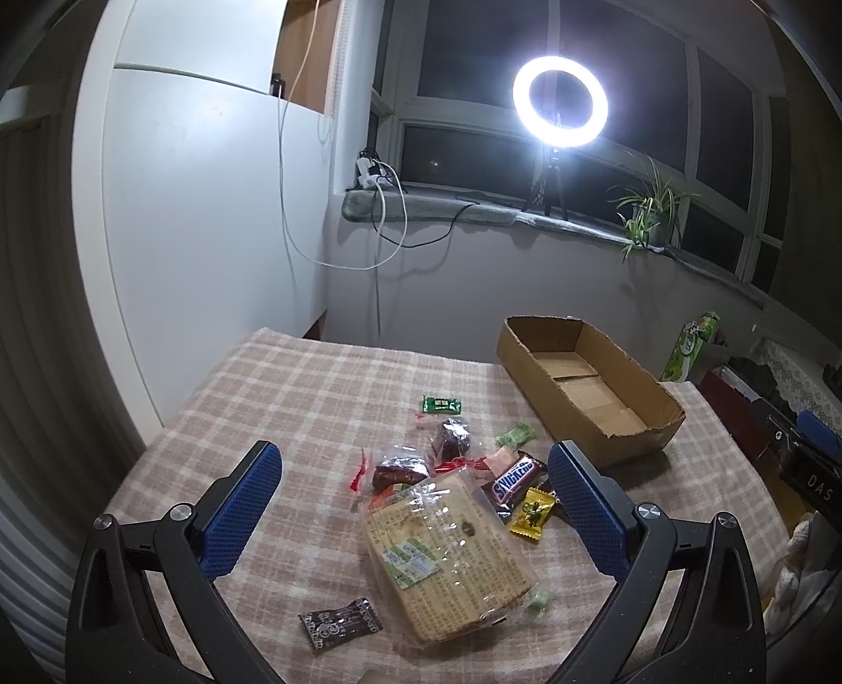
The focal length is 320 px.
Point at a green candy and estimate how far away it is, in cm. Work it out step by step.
Pixel: (442, 405)
Edge pixels: (420, 404), (461, 407)
Apparent size = √((461 - 420)² + (407 - 404)²) = 41 px
Actual size ≈ 4.7 cm
Depth = focal length × actual size / apparent size = 320 × 4.7 / 41 = 36.7 cm
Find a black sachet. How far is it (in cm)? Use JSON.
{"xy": [339, 624], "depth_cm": 14.8}
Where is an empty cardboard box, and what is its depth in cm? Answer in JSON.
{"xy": [590, 390], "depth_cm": 41.9}
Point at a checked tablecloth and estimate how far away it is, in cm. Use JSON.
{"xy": [294, 400], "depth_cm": 35.2}
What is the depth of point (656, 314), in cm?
77.1
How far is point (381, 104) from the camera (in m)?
1.004
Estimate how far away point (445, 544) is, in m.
0.180
